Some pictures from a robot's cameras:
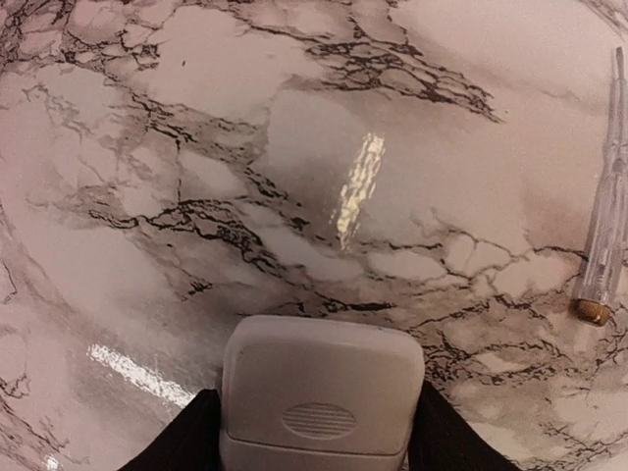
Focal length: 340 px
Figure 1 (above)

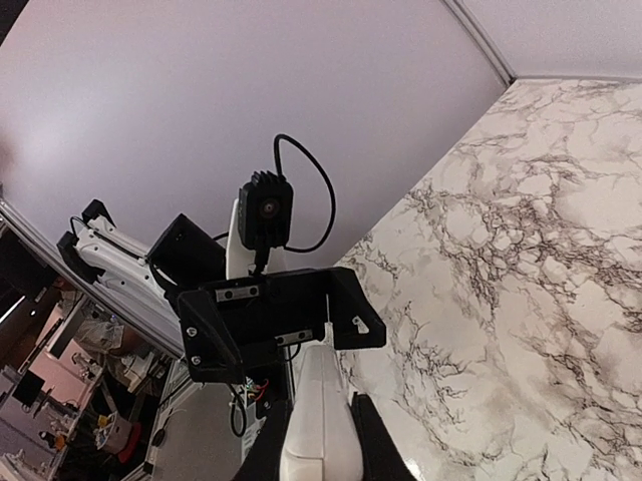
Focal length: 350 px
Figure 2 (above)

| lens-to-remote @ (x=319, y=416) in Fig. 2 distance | 0.076 m |
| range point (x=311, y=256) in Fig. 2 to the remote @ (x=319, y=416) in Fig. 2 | 0.669 m |
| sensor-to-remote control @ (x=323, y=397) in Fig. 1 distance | 0.078 m |
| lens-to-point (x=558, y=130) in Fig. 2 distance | 0.409 m |
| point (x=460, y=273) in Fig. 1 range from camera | 0.098 m |
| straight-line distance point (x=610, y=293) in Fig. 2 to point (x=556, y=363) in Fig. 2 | 0.082 m |
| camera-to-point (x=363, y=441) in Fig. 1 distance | 0.077 m |
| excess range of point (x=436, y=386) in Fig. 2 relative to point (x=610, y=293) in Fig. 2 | 0.095 m |
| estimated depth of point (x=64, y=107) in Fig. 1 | 0.103 m |
